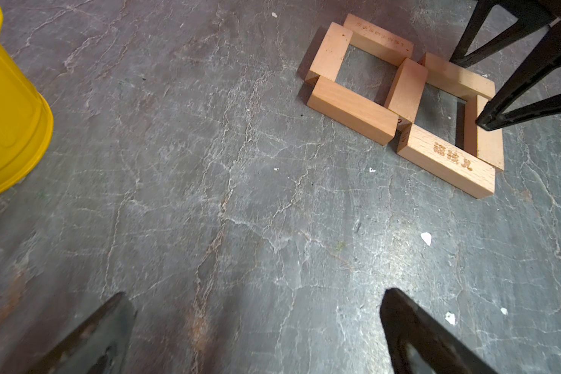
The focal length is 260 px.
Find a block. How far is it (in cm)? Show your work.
Pixel: (433, 154)
Edges: (439, 177), (456, 147)
Size in pixels = √((456 - 439)² + (177 - 147)²) = 34 px
Real size ≈ 2.8 cm
Distance from the camera = focal length × real size / size in pixels = 260 × 2.8 / 34 = 21.4 cm
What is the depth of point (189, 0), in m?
0.26
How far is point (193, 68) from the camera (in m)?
0.23
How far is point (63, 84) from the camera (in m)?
0.20
